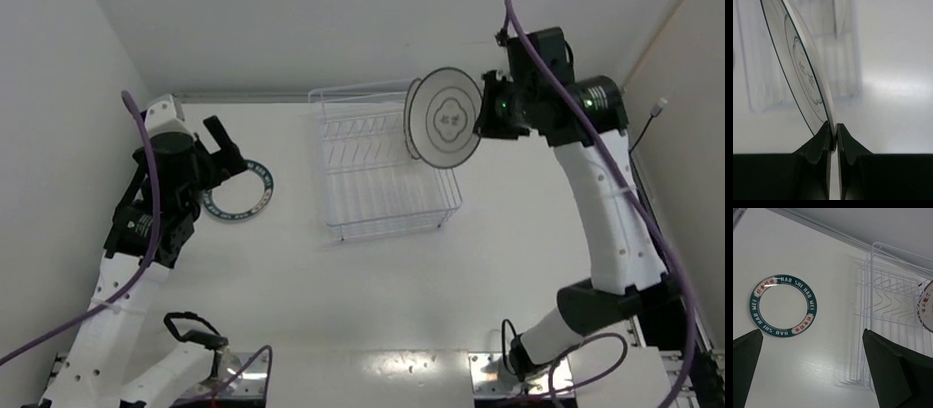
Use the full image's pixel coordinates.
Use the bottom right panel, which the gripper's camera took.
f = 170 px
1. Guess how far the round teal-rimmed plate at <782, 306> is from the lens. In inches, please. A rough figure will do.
19 inches
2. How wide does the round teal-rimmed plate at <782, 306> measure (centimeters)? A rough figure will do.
18 centimeters
